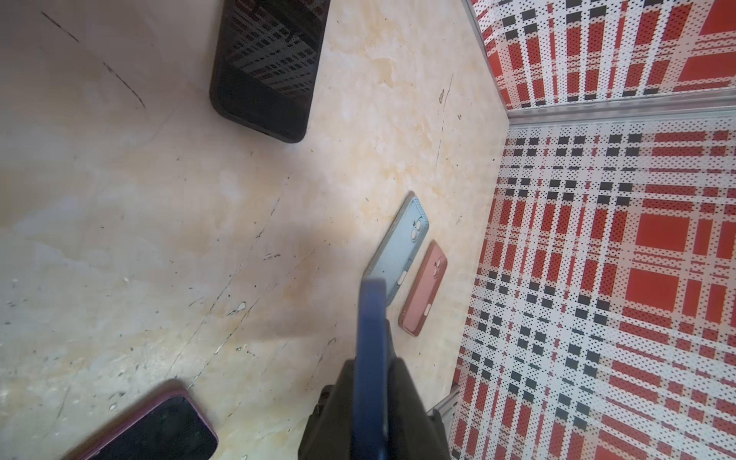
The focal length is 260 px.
What's the approach distance from the fingertips to the grey-blue phone case near (397,251) (centimetres)? No need to be exact. Leave out the unit. 26
The grey-blue phone case near (397,251) left of the gripper? No
